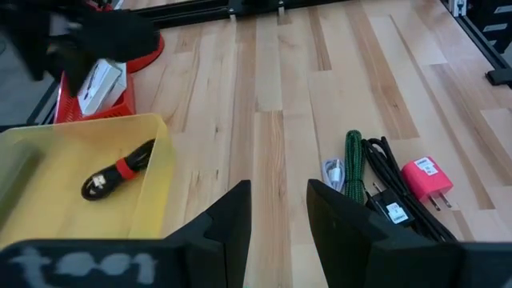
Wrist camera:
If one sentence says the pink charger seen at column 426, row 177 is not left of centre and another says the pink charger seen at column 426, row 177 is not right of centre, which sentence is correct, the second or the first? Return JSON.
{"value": "the first"}

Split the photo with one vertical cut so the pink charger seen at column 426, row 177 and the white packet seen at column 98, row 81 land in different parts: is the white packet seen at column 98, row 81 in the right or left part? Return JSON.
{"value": "left"}

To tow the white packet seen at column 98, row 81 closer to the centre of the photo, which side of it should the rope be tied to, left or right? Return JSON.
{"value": "right"}

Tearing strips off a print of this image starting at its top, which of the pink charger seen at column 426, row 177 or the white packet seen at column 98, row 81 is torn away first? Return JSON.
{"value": "the white packet"}

